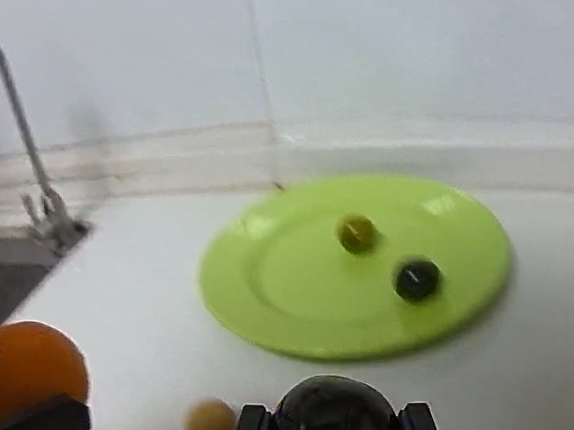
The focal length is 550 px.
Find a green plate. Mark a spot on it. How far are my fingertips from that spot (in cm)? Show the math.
Where the fingertips would meet: pixel (338, 424), depth ≈ 12.9 cm
Green plate: pixel (279, 282), depth ≈ 38.4 cm
Forward = object depth − fingertip depth = 38.4 − 12.9 = 25.5 cm
Right of the fingertips ≈ -4.0 cm
Down from the fingertips ≈ -3.1 cm
Distance = √(forward² + right² + down²) = √(25.5² + (-4.0)² + (-3.1)²) = 26.0 cm
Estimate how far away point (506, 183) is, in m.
0.46
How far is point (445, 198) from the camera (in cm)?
42.4
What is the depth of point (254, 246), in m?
0.41
